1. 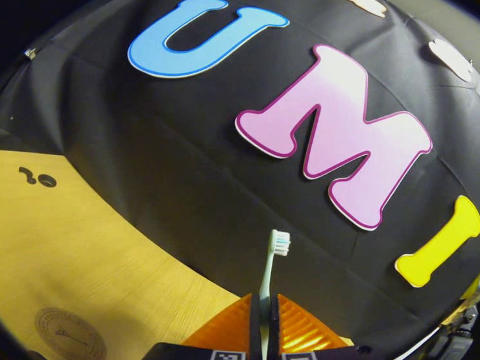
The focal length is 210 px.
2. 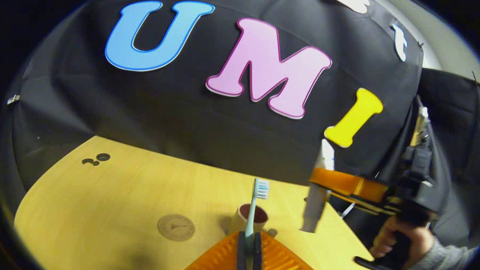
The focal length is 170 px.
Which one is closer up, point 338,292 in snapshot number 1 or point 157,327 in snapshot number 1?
point 157,327 in snapshot number 1
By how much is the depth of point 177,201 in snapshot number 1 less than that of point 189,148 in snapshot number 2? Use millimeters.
229
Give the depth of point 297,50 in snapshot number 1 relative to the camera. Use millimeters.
341
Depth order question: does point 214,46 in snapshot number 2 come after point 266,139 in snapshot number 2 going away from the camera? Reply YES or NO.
NO
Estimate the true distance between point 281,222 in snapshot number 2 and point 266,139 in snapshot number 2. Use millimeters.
351
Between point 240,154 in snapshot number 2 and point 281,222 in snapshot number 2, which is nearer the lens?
point 281,222 in snapshot number 2
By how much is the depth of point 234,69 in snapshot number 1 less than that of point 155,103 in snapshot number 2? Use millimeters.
169
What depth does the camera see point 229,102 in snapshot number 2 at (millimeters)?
563
